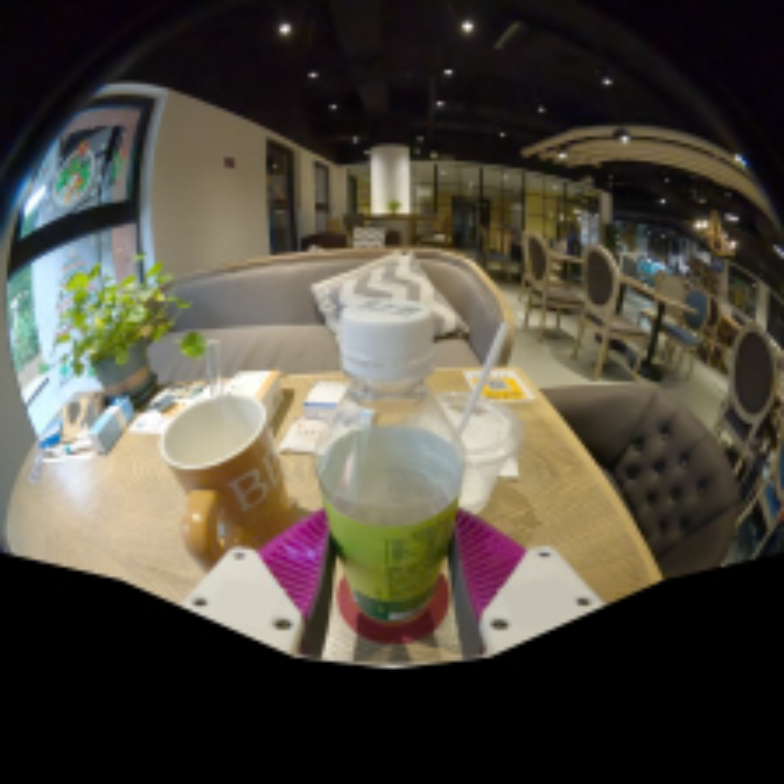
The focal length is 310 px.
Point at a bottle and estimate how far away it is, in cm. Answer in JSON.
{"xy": [390, 460], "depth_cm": 8.8}
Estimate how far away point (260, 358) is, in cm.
108.5
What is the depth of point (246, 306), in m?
1.330
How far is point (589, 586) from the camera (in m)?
0.185
